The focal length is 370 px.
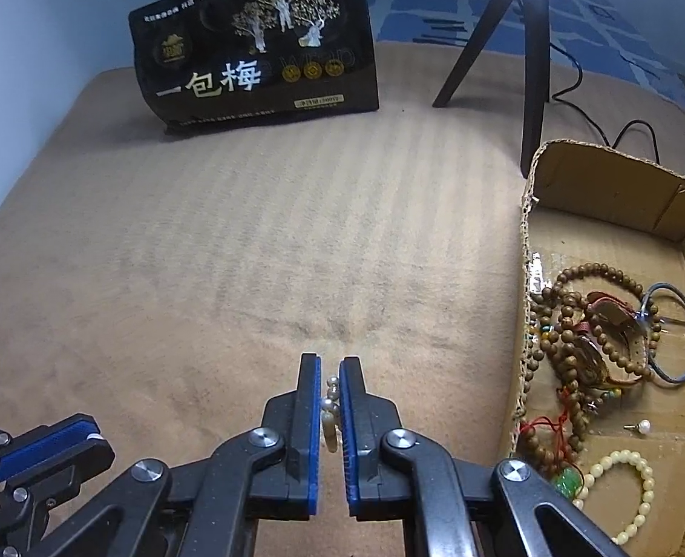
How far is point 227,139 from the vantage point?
34.4 centimetres

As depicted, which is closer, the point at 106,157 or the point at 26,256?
the point at 26,256

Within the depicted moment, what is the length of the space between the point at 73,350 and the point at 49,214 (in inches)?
8.04

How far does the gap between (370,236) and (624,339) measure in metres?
0.194

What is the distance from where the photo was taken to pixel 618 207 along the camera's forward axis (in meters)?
0.222

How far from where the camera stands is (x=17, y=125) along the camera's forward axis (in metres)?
0.371

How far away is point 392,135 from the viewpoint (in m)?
0.316

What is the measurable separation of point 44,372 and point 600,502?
0.408 meters

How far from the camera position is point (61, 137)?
1.385 ft

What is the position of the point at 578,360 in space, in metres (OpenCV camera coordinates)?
(0.135, 0.047, 0.178)

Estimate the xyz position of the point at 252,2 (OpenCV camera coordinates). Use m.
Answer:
(-0.076, -0.243, 0.255)

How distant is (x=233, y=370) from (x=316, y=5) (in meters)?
0.303

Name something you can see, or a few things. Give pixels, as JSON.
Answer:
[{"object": "pearl stud", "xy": [644, 426]}, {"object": "metal bangle", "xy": [673, 341]}, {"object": "pearl necklace", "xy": [331, 406]}, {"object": "cream bead bracelet", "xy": [622, 495]}]

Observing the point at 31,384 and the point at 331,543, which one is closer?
the point at 331,543

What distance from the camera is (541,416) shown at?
179 millimetres

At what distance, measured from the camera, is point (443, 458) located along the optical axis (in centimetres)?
7.3

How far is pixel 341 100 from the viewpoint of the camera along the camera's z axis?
324 mm

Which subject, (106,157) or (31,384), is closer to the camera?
(31,384)
